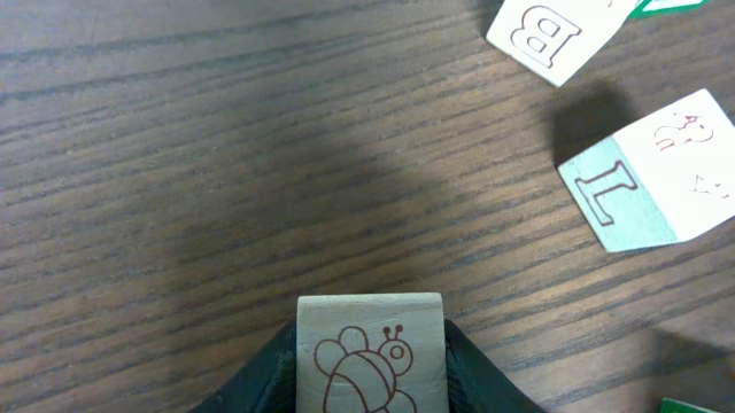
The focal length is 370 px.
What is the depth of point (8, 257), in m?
0.106
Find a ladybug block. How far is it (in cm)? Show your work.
Location: (363, 371)
Endpoints: (320, 370), (409, 368)
Size in the image = √((409 − 320)² + (370 − 368)²) = 89 px
Physical size ≈ 1.8 cm
Depth = focal length × physical size / size in the image = 370 × 1.8 / 89 = 7.5 cm
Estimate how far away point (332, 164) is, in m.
0.117
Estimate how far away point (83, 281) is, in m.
0.106
